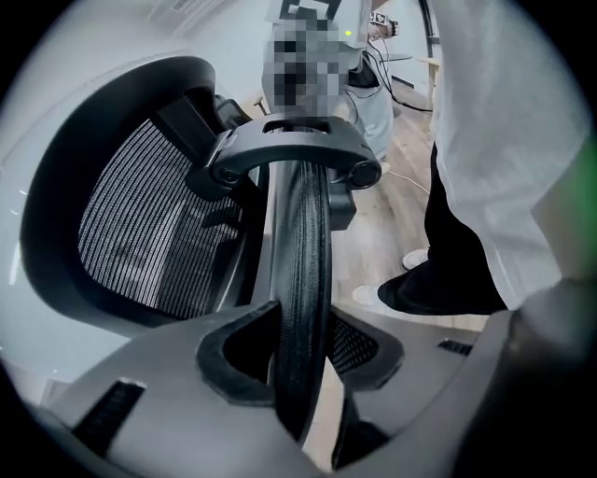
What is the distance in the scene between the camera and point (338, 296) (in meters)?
0.834

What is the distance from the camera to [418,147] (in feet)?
3.124

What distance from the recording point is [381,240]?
2.771ft

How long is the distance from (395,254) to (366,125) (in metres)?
0.834

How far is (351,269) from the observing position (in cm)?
86.5

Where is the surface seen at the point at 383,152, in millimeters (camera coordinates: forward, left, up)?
(892, -649, 655)

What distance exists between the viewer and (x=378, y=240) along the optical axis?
855 millimetres

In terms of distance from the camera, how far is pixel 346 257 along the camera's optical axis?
90.5cm

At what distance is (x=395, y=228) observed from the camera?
833 mm

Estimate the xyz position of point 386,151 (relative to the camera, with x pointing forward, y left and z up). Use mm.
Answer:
(905, -687, 678)

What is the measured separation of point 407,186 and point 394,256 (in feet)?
1.879

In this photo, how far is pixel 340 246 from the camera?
3.130ft

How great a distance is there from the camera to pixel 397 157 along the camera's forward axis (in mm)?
1007

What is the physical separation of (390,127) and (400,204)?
53.7cm

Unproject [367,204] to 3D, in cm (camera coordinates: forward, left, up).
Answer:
(97.9, -50.5, 24.4)
